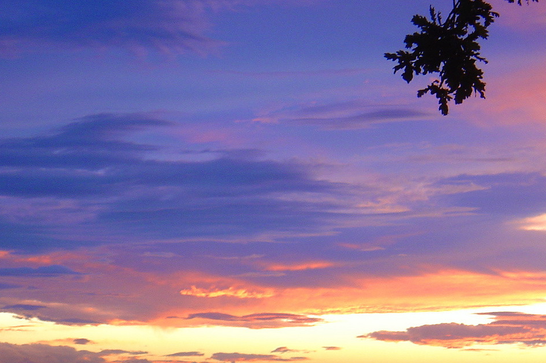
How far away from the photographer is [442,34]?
11.2m

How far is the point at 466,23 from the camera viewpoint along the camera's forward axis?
37.6 feet

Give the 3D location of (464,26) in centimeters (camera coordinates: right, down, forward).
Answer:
(292, -239, 1145)

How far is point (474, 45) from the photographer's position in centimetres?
1135

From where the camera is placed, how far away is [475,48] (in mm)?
11363

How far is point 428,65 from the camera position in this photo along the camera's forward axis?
11.2 metres

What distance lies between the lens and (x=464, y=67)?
11.4m

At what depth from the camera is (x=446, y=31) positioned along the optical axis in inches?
443

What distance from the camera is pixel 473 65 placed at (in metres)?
11.4

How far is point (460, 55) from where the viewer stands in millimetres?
11284
